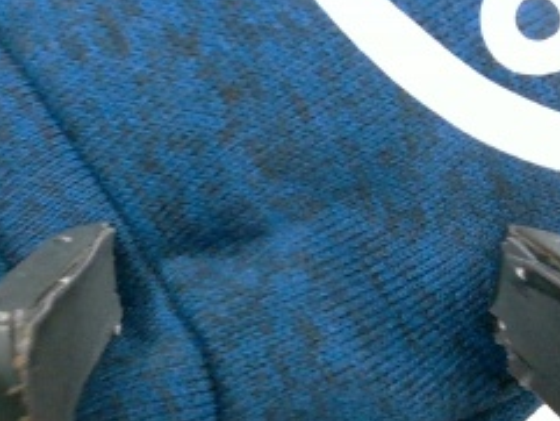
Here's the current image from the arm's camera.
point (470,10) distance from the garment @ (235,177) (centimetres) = 6.7
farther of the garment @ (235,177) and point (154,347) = garment @ (235,177)
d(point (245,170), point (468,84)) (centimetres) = 5.2
